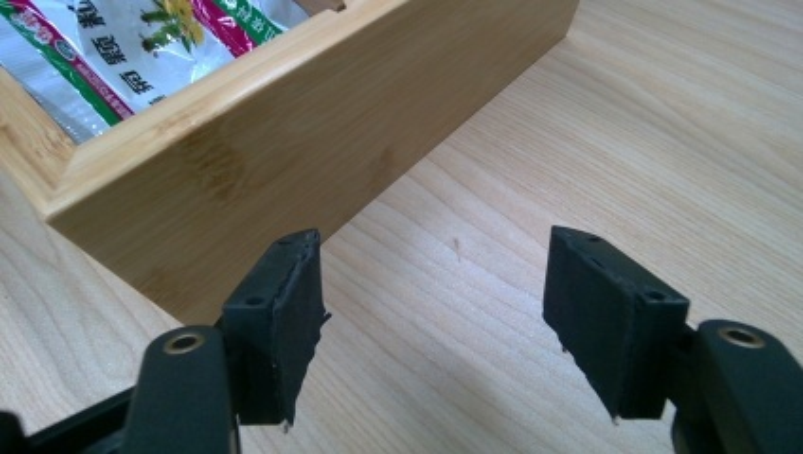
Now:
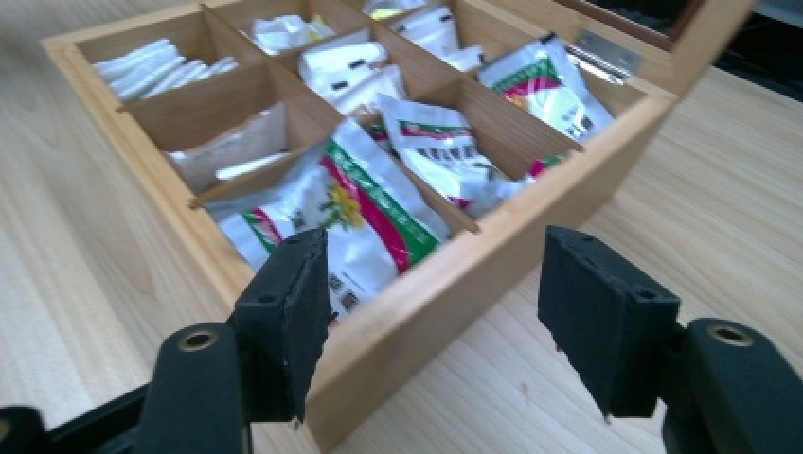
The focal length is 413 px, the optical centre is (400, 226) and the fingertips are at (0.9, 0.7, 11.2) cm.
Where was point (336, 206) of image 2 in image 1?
[170, 18]
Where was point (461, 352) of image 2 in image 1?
[380, 214]
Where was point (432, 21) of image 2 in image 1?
out of view
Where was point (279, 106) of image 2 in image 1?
out of view
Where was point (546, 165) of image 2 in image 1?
out of view
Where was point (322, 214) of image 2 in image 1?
[148, 27]
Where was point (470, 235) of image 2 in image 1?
[332, 13]
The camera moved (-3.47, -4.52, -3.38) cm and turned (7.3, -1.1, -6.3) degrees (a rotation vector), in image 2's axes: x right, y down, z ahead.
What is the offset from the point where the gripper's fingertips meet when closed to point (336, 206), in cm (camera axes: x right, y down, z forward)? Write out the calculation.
In image 1: (170, 18)
Lens distortion: small
Without the rotation = (170, 18) rotated by (-7.3, 1.1, 6.3) degrees = (212, 60)
Disparity in y = 60 - 206 = -146 px
Pixels from centre = 60 - 226 = -166 px
Depth = (focal length × move down - pixels from centre × move ahead) / disparity = (413 × (-4.52) - (-166) × (-3.38)) / (-146) = (-1866.76 - 561.08) / (-146) = -2427.84 / (-146) = 16.6 cm
Right of the camera = (x - centre x) × depth / focal length = (336 - 400) × 16.6 / 413 = -2.6 cm
Down from the camera = (y - centre y) × depth / focal length = (206 - 226) × 16.6 / 413 = -0.8 cm
From the fingertips = (right, down, depth) - fingertips = (-2.6, -0.8, 16.6) - (0.9, 0.7, 11.2) = (-3.5, -1.5, 5.4) cm
Would closing now pinch that exact spot? no
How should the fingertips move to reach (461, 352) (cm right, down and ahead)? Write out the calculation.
In image 1: (380, 214)
Lens distortion: small
Without the rotation = (380, 214) rotated by (-7.3, 1.1, 6.3) degrees = (386, 265)
Disparity in y = 265 - 352 = -87 px
Pixels from centre = 265 - 226 = 39 px
Depth = (focal length × move down - pixels from centre × move ahead) / disparity = (413 × (-4.52) - 39 × (-3.38)) / (-87) = (-1866.76 - (-131.82)) / (-87) = -1734.94 / (-87) = 19.9 cm
Right of the camera = (x - centre x) × depth / focal length = (461 - 400) × 19.9 / 413 = 2.9 cm
Down from the camera = (y - centre y) × depth / focal length = (352 - 226) × 19.9 / 413 = 6.1 cm
From the fingertips = (right, down, depth) - fingertips = (2.9, 6.1, 19.9) - (0.9, 0.7, 11.2) = (2.0, 5.4, 8.7) cm
Would closing now pinch that exact spot? no
